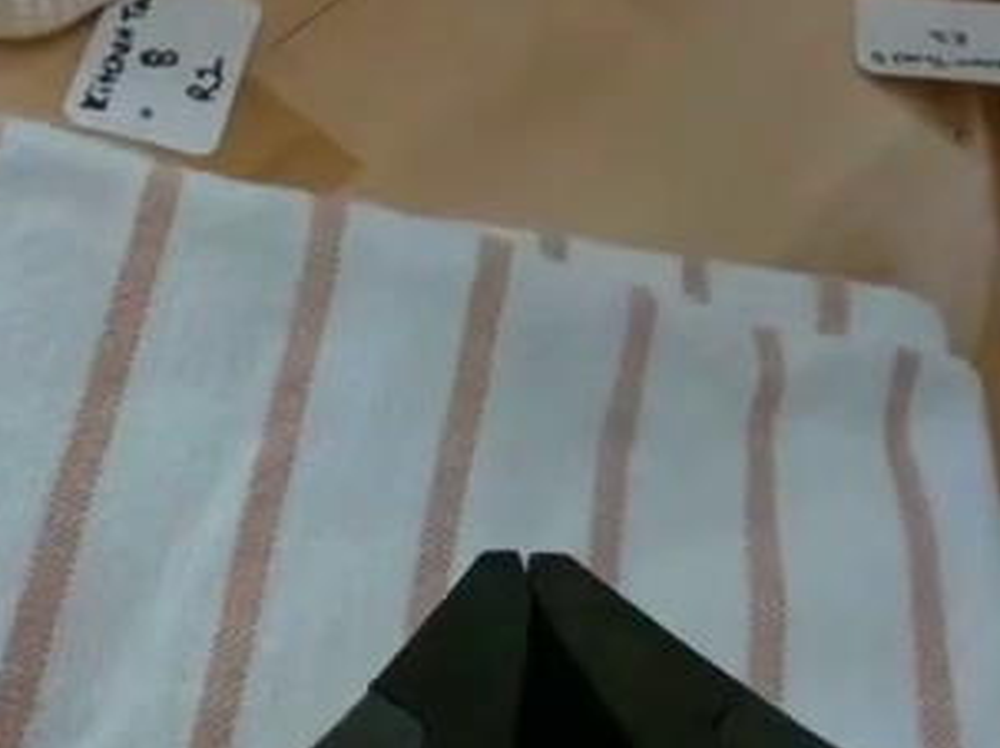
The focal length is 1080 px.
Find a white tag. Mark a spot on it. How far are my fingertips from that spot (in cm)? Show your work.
Where the fingertips would meet: pixel (529, 598), depth ≈ 11.0 cm
White tag: pixel (160, 74), depth ≈ 24.6 cm
Forward = object depth - fingertip depth = 24.6 - 11.0 = 13.6 cm
Right of the fingertips ≈ -7.2 cm
Down from the fingertips ≈ -9.6 cm
Distance = √(forward² + right² + down²) = √(13.6² + (-7.2)² + (-9.6)²) = 18.1 cm
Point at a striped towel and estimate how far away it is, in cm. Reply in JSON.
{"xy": [107, 418], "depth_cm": 20.5}
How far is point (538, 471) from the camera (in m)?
0.218
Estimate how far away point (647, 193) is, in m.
0.262
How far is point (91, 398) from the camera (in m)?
0.206
